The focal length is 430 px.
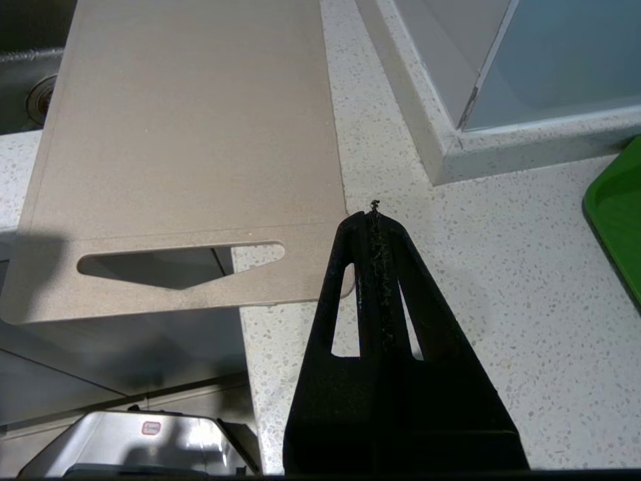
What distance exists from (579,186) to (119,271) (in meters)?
0.377

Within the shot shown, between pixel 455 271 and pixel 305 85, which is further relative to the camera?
pixel 305 85

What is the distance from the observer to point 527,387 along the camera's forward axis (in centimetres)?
28.4

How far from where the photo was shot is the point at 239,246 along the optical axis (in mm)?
327

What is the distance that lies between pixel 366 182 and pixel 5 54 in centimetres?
68.7

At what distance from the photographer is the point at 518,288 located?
317 mm

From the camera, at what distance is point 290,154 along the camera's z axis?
363 mm

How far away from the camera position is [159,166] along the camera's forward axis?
0.355 meters

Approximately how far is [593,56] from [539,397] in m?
0.229

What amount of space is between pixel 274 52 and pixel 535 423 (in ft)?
1.244

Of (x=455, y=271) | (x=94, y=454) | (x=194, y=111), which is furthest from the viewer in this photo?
(x=94, y=454)

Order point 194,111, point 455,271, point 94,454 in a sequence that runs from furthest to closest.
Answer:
point 94,454 → point 194,111 → point 455,271

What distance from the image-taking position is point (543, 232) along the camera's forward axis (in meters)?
0.338

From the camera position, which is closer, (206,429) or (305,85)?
(305,85)

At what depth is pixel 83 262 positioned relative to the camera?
32.0cm

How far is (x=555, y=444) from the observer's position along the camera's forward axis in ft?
0.876

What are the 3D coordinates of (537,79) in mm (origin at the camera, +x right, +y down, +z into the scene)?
(148, -110, 289)

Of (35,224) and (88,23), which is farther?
(88,23)

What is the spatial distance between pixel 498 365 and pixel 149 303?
245 millimetres

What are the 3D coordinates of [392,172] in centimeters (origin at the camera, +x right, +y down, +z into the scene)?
(6.0, -5.7, 35.9)

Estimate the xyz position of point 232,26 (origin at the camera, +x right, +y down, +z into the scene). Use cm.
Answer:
(-8.8, -21.4, 43.1)

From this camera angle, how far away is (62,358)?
67.7cm

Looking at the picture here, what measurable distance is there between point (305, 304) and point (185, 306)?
8.4 centimetres
